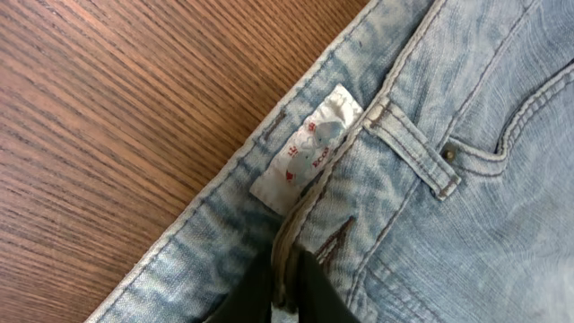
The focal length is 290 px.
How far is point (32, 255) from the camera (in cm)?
9.2
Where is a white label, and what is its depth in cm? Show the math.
Location: (300, 161)
Endpoints: (266, 203), (351, 96)
Apparent span = sqrt((351 - 266)**2 + (203 - 96)**2) = 137 px
Physical span ~ 5.5 cm
Depth = focal length * physical span / apparent span = 290 * 5.5 / 137 = 11.6 cm
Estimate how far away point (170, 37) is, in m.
0.091
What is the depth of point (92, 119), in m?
0.089
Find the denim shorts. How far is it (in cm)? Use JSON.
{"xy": [429, 215], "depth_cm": 14.7}
